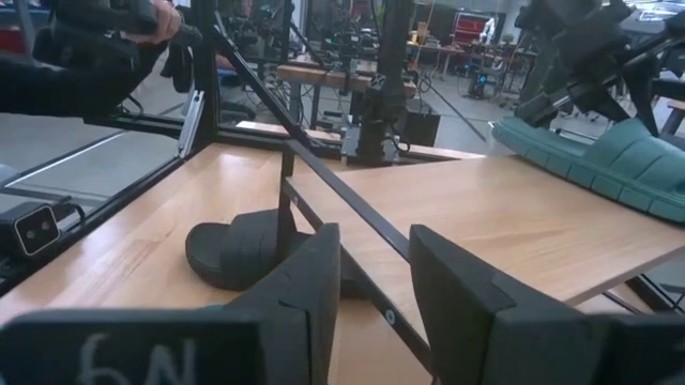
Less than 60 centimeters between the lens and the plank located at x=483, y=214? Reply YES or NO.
YES

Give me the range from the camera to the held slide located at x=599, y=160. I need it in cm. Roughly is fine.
35 centimeters

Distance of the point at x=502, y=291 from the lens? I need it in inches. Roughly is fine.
3 inches

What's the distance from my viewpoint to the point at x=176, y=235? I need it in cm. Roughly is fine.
45 centimeters

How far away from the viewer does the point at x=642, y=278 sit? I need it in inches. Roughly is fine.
18 inches

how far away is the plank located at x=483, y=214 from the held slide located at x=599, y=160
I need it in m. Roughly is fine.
0.17 meters

